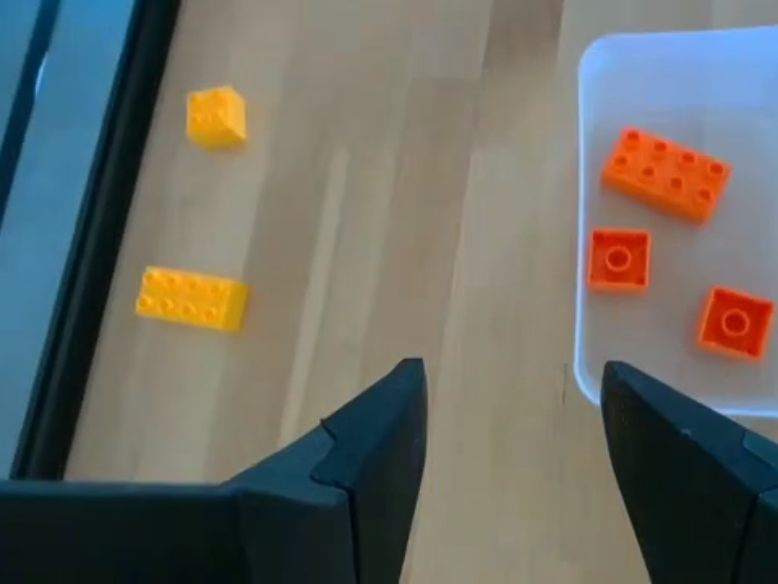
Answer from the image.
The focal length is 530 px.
**Question:** Is the yellow brick at (x=183, y=297) on the right-hand or left-hand side of the eight-stud orange block at (x=655, y=171) in this picture?
**Answer:** left

**Question:** Pretend the robot grabs the yellow brick at (x=183, y=297) and brings it to the four-stud red-orange block at (x=619, y=245). Does the gripper carry it left or right in the frame?
**Answer:** right

**Question:** Which vertical direction in the frame gets the yellow brick at (x=183, y=297) over to the eight-stud orange block at (x=655, y=171)?
**Answer:** up

**Question:** is the eight-stud orange block at (x=655, y=171) narrow enough for a gripper opening of 6 centimeters? Reply YES or NO.
**Answer:** YES

